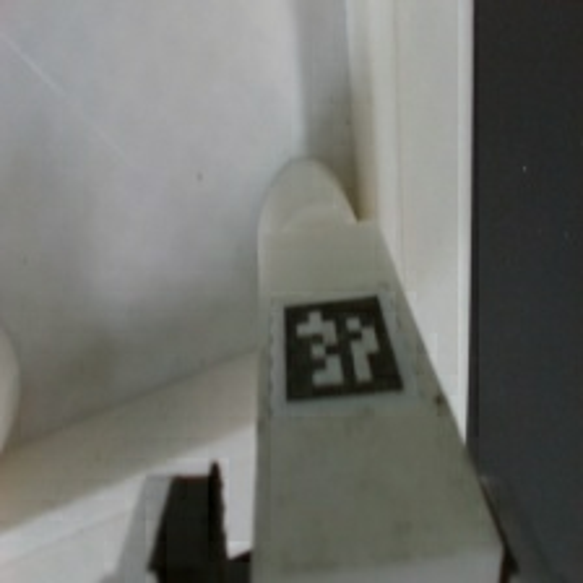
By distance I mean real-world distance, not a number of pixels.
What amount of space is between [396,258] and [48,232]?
0.110 m

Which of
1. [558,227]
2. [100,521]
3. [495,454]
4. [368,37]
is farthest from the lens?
[495,454]

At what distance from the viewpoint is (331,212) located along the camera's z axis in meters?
0.119

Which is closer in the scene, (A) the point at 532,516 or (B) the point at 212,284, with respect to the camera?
(B) the point at 212,284

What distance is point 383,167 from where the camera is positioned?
11.6 centimetres

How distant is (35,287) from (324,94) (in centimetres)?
10.1

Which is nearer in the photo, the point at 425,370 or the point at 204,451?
the point at 425,370

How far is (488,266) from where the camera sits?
16.3 cm

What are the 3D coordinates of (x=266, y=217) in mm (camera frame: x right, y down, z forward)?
(-9, -13, 134)

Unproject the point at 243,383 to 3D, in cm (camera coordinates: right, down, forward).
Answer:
(-1.8, 1.9, 14.4)

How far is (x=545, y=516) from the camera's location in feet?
0.664

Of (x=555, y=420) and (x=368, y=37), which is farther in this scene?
(x=555, y=420)

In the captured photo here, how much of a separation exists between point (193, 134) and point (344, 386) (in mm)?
82

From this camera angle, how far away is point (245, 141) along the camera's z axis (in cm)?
13.5

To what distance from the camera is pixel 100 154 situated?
0.424 feet

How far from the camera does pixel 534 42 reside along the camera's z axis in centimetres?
14.4

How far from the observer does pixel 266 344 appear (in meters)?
0.080

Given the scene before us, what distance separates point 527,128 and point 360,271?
0.095 meters

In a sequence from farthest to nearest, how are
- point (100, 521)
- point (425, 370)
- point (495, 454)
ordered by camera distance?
point (495, 454) → point (100, 521) → point (425, 370)

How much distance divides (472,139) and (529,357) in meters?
0.066

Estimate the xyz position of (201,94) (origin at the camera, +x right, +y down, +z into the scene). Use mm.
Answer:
(-30, -34, 130)

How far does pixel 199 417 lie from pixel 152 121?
0.056 metres

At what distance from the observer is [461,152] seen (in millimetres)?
118
